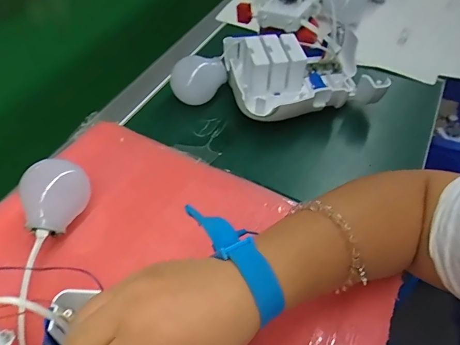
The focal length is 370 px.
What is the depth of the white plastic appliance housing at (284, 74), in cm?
48.0
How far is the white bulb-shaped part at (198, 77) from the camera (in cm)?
48.1
